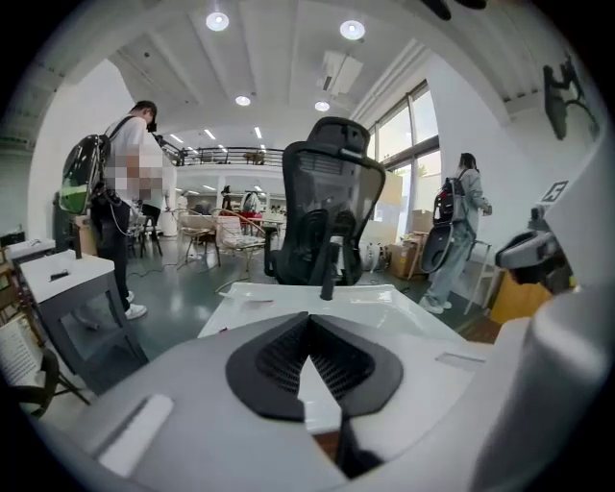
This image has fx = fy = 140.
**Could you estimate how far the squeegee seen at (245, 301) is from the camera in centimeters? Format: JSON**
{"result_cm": 37.7}

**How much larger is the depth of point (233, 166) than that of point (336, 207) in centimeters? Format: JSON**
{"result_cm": 452.2}

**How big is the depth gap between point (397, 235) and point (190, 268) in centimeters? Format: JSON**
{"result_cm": 136.1}

